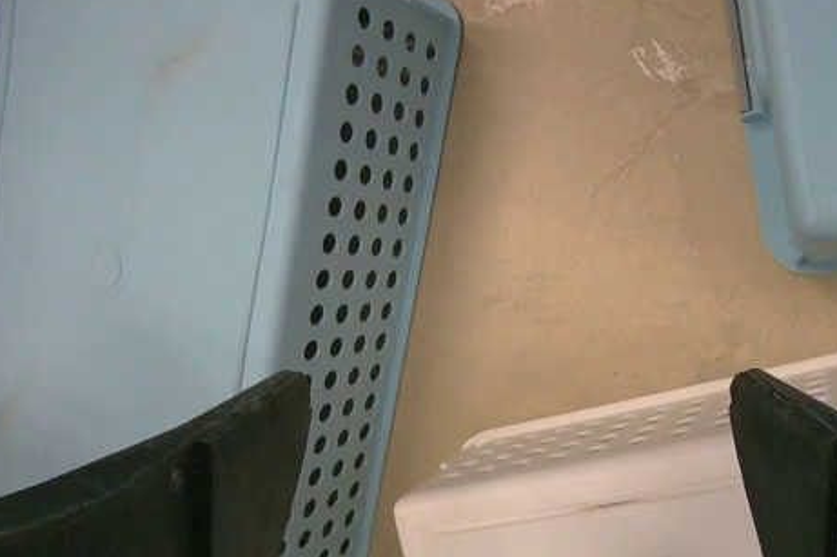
Please say whether the white basket seen at (581, 554) lies to the right of the robot's hand.
1) Yes
2) No
-> 1
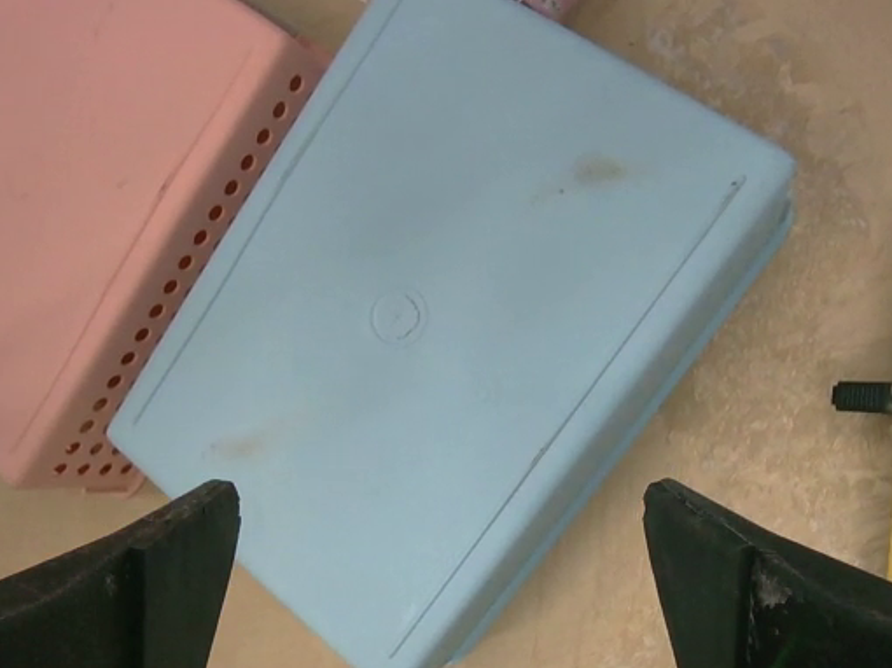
Please say whether the pink perforated basket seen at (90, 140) lies to the right of the robot's hand.
1) Yes
2) No
-> 2
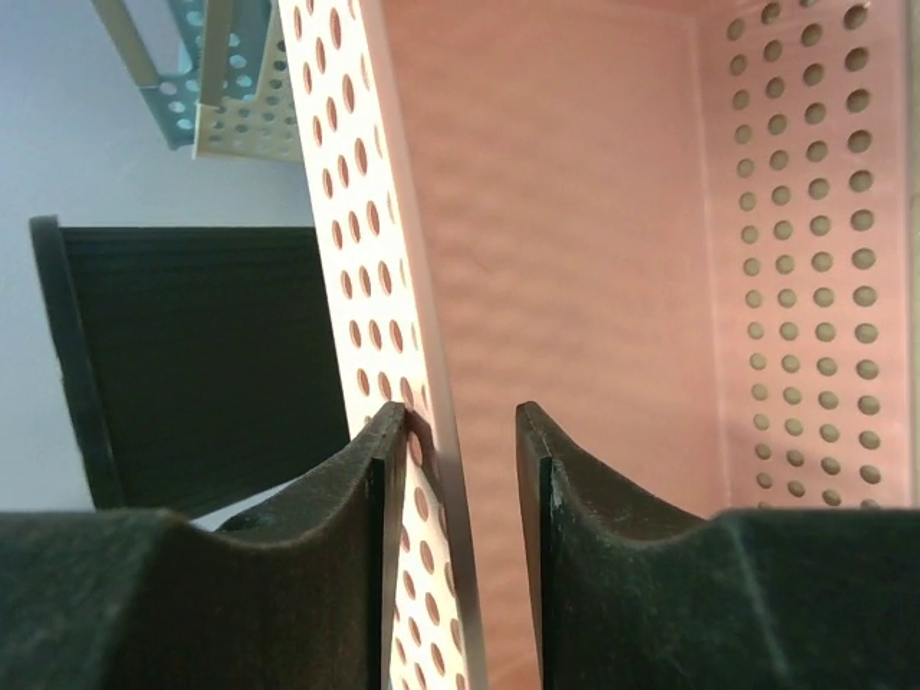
Please say whether the pink perforated basket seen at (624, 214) lies to the right of the robot's hand.
1) No
2) Yes
-> 2
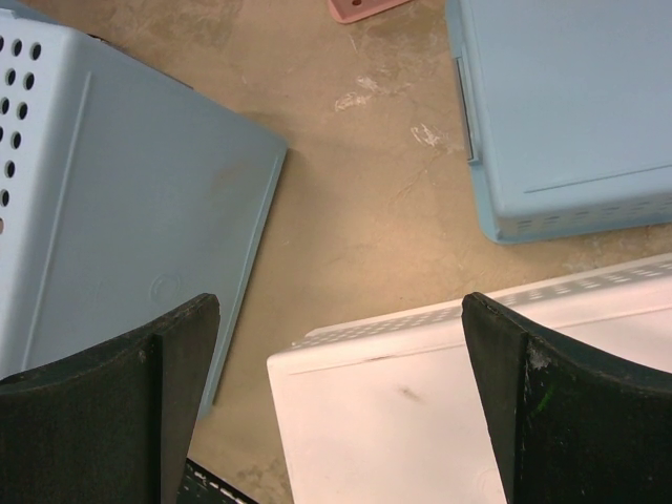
Please say whether the white basket seen at (381, 419) lies to the right of the robot's hand.
1) No
2) Yes
-> 2
